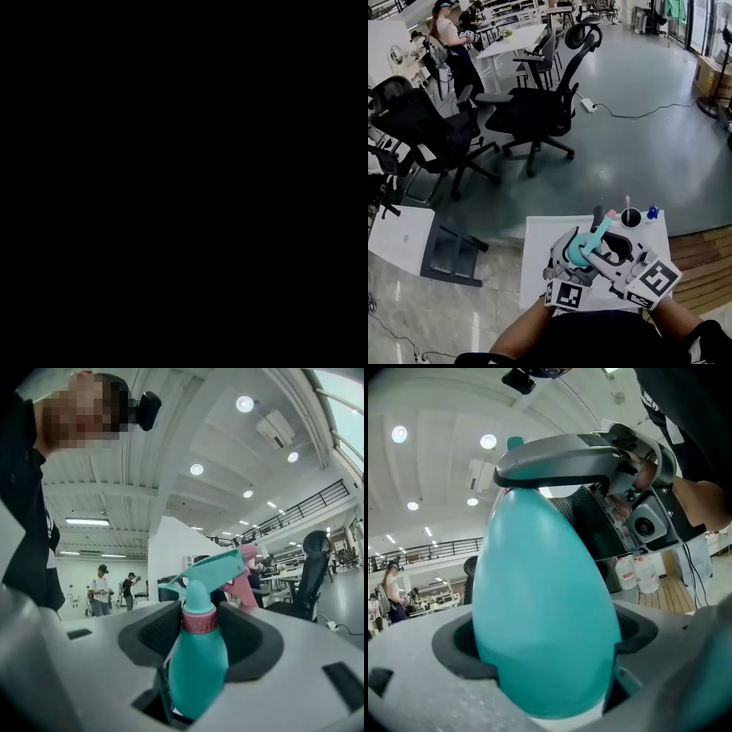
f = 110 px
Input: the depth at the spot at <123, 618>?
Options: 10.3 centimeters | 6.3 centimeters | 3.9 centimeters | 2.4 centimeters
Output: 6.3 centimeters
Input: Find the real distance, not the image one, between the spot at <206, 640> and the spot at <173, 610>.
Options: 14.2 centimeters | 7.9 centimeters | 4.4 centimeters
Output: 4.4 centimeters
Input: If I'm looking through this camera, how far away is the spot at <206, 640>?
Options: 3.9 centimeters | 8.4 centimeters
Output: 8.4 centimeters
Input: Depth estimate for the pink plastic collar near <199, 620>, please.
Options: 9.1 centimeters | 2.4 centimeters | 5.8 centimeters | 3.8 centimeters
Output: 9.1 centimeters
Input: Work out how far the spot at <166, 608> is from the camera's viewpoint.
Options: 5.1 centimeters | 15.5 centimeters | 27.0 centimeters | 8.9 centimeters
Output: 8.9 centimeters
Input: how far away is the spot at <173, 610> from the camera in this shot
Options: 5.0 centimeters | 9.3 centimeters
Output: 9.3 centimeters
